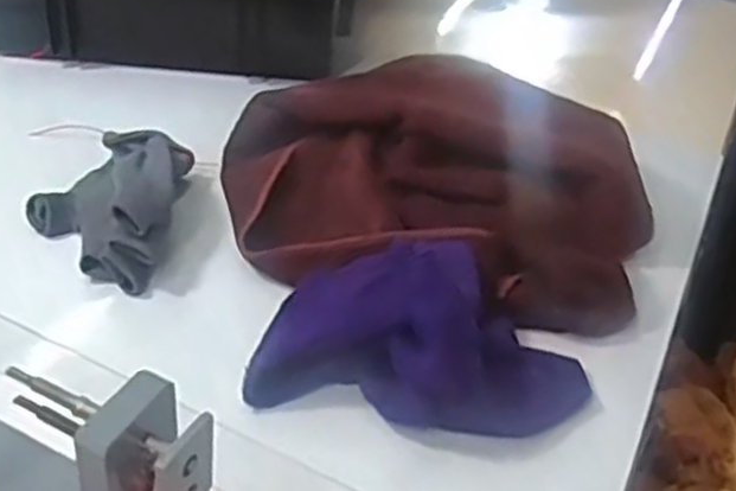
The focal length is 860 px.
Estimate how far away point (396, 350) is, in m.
0.397
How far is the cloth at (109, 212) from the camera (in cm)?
51.0
